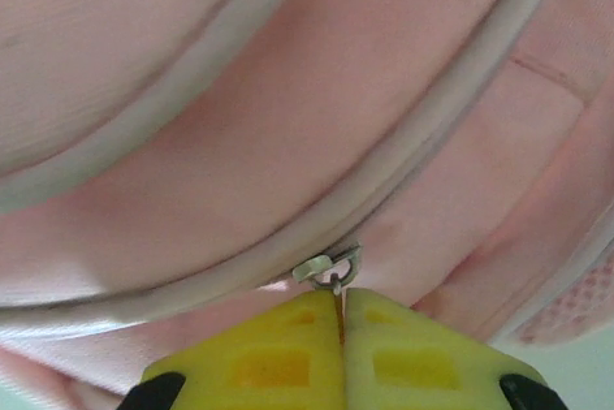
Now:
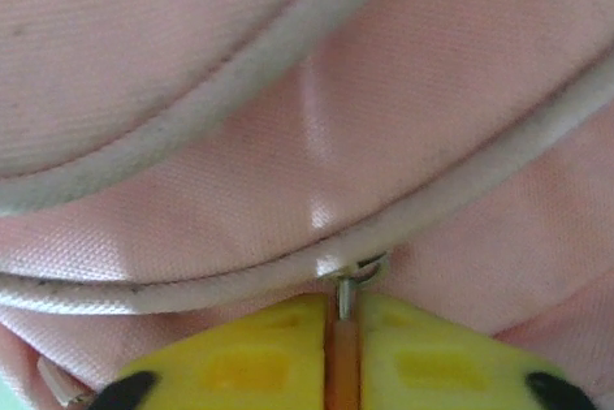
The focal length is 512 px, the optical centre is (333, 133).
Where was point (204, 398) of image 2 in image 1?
on the gripper
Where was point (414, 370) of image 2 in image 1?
on the gripper
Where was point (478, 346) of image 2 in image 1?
on the gripper
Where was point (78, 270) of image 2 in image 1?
[51, 289]
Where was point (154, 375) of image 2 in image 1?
on the gripper
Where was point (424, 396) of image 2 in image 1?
on the gripper
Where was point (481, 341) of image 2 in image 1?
on the gripper
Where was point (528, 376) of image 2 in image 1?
on the gripper
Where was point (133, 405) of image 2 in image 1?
on the gripper
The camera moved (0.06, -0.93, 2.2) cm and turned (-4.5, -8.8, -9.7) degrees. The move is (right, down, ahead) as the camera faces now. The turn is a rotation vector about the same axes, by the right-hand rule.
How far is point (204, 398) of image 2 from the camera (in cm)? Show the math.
In image 1: it moves with the camera, so can't triangulate
Estimated depth: about 5.9 cm
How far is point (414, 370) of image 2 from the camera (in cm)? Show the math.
In image 1: it moves with the camera, so can't triangulate
Estimated depth: about 7.0 cm
